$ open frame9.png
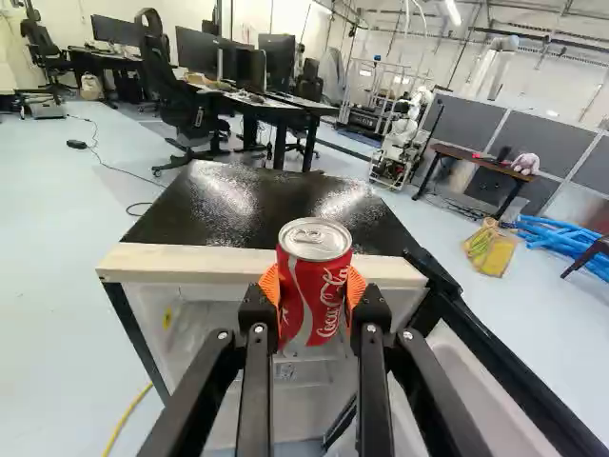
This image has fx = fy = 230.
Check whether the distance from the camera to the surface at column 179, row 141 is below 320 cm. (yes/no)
yes
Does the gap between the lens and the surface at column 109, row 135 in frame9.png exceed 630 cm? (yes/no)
no
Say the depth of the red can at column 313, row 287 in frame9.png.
approx. 18 cm
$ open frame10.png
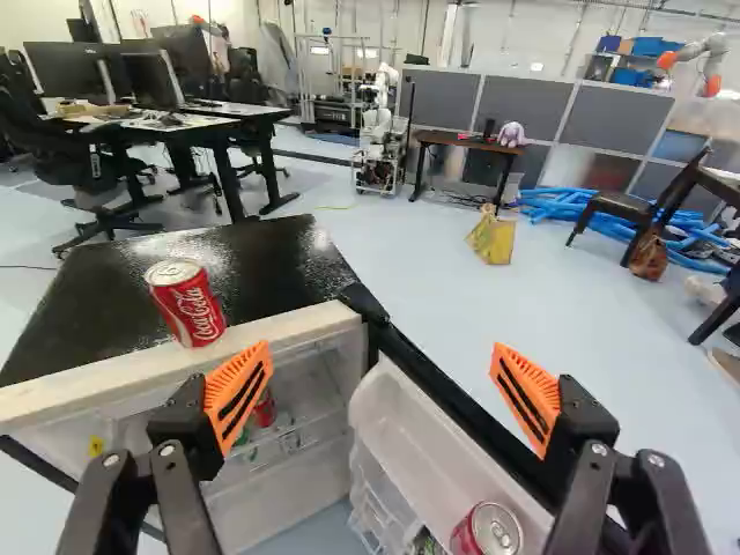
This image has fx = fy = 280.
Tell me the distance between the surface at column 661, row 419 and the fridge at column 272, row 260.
approx. 173 cm
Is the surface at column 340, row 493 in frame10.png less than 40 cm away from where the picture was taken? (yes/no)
no
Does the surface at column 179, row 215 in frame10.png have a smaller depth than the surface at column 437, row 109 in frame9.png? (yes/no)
yes
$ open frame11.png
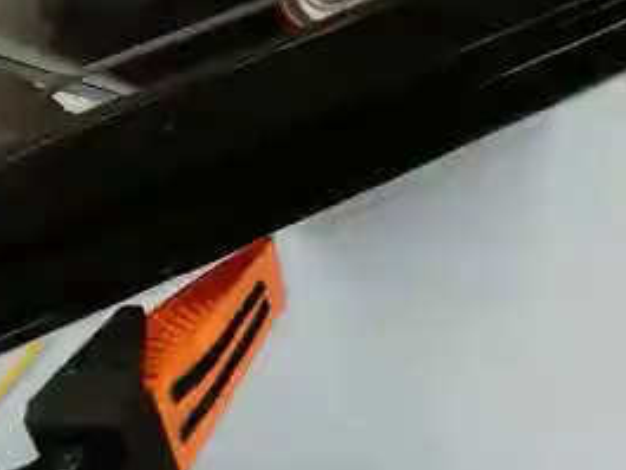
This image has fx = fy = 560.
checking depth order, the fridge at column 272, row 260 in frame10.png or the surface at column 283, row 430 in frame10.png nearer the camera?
the fridge at column 272, row 260 in frame10.png
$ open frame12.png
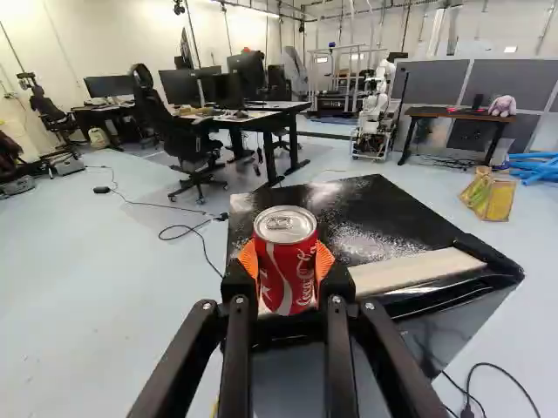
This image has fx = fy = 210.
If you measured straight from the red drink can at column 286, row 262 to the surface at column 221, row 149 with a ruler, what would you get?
approx. 396 cm
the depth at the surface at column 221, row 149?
approx. 374 cm
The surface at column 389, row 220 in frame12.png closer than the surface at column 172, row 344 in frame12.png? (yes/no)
no
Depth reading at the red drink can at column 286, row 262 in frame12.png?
approx. 18 cm
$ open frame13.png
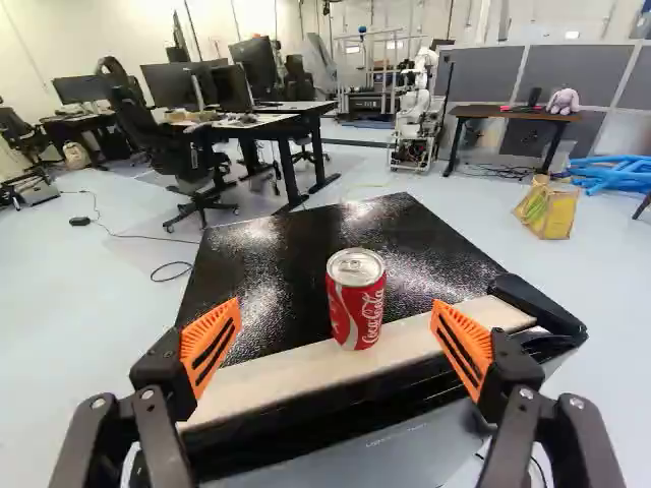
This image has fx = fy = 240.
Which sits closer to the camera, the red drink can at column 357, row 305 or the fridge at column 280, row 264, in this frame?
the red drink can
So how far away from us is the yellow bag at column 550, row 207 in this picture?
approx. 165 cm
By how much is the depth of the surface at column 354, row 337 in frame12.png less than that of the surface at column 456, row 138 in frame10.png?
266 cm
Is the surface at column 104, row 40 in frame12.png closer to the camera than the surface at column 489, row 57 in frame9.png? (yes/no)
no
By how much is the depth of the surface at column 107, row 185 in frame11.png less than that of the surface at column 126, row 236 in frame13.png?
190 cm
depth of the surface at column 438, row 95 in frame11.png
approx. 14 cm
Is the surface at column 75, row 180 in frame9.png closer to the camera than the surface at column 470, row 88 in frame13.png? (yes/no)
yes
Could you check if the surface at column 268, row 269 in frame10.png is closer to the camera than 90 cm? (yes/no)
yes
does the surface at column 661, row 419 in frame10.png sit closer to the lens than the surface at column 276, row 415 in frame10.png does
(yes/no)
no
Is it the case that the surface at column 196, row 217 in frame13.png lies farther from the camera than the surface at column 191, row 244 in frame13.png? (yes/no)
yes
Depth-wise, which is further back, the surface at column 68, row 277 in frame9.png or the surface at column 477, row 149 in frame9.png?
the surface at column 477, row 149 in frame9.png
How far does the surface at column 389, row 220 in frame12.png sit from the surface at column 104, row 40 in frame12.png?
approx. 646 cm
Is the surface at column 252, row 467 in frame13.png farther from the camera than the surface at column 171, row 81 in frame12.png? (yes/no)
no
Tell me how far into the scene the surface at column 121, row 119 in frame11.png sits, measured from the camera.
approx. 15 cm
